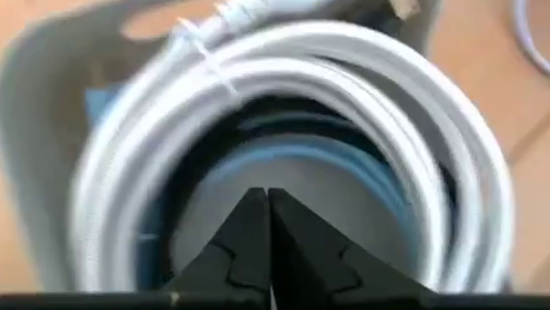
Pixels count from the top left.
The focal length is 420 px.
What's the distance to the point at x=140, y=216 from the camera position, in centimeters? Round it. 12
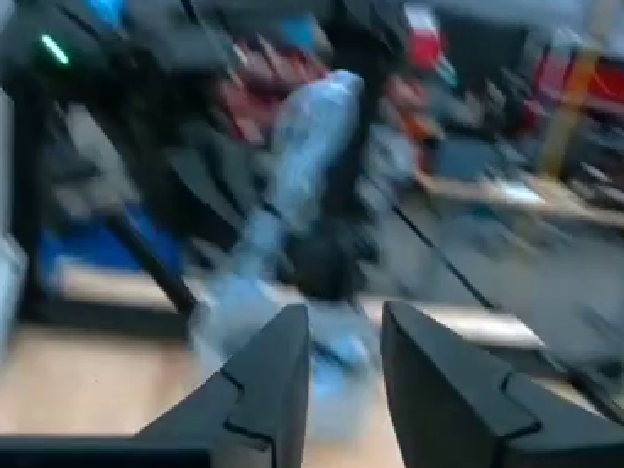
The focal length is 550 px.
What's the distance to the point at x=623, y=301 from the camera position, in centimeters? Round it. 361
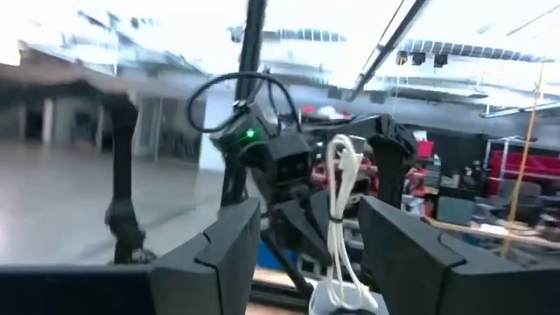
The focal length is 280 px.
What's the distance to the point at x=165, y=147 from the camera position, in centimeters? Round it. 485
